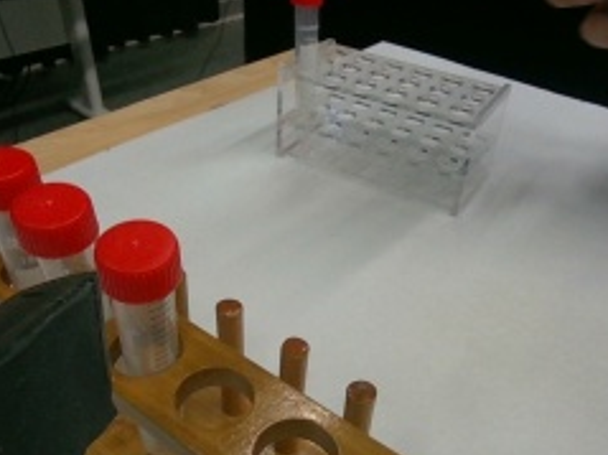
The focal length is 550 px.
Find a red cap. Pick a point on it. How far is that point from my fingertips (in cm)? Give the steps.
Where the fingertips would meet: at (367, 311), depth ≈ 11.4 cm
Red cap: at (138, 255), depth ≈ 13.7 cm
Forward = object depth − fingertip depth = 13.7 − 11.4 = 2.3 cm
Right of the fingertips ≈ -5.5 cm
Down from the fingertips ≈ -1.2 cm
Distance = √(forward² + right² + down²) = √(2.3² + (-5.5)² + (-1.2)²) = 6.1 cm
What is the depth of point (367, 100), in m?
0.384
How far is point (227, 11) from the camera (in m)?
2.657
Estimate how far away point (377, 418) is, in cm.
26.2
